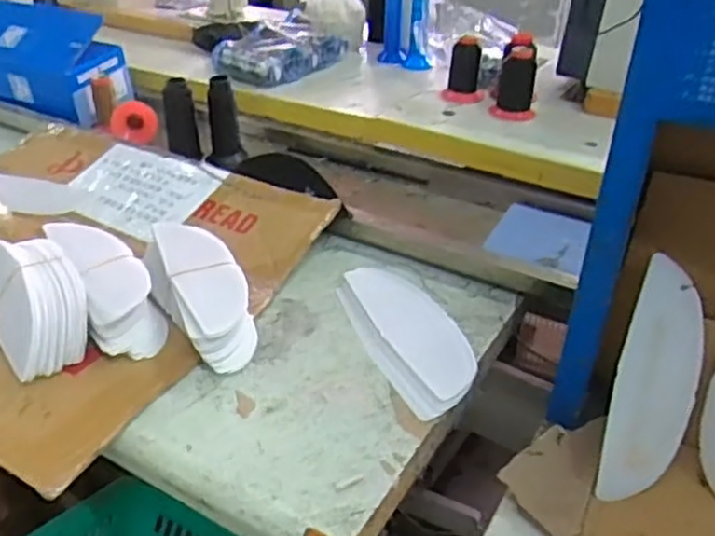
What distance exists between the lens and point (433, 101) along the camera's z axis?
1.167 meters

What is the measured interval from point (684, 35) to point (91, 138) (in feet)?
2.826

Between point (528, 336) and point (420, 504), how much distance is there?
0.548 meters

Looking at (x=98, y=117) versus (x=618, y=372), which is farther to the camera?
(x=98, y=117)

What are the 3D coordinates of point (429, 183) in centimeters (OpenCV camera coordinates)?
(10.6, -12.6, 105.6)

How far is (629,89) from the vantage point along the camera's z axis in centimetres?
55.5

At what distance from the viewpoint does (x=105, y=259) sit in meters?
0.763

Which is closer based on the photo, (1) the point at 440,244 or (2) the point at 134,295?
(2) the point at 134,295

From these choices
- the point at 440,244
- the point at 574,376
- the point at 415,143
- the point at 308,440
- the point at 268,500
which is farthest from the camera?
the point at 415,143

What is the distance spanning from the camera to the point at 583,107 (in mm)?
1145

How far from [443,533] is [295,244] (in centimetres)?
75.8

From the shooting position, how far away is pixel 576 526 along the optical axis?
617 mm

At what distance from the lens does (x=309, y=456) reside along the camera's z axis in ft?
2.022

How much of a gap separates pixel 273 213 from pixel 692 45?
0.532 m

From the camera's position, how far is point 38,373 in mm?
664

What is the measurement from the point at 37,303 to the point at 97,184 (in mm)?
345

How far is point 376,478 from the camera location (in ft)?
1.955

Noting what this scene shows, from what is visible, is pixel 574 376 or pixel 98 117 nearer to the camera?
pixel 574 376

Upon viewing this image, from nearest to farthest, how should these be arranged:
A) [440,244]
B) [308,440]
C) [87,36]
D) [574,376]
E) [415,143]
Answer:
[308,440] → [574,376] → [440,244] → [415,143] → [87,36]

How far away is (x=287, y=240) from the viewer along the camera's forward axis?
2.859 ft

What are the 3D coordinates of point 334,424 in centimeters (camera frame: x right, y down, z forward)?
(-2.1, 14.3, 64.6)

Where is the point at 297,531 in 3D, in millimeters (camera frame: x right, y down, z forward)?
(-47, 206, 551)

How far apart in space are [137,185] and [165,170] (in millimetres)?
46
